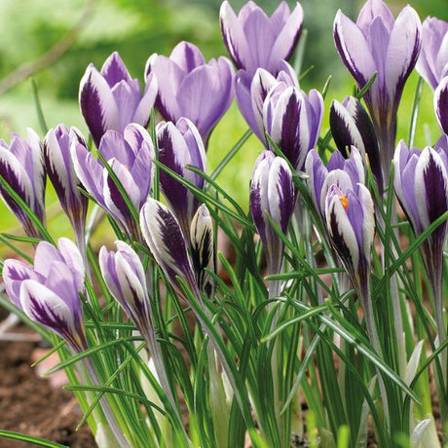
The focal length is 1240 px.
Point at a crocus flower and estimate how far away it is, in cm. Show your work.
Position in the image: (272, 204)
Opposite edges: (270, 151), (273, 273)
Span in pixels = √((273 − 270)² + (273 − 151)²) = 122 px
True span ≈ 4.3 cm
Distance = focal length × true span / span in pixels = 1240 × 4.3 / 122 = 43.7 cm
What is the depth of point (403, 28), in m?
0.464
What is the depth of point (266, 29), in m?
0.514
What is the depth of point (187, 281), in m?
0.440
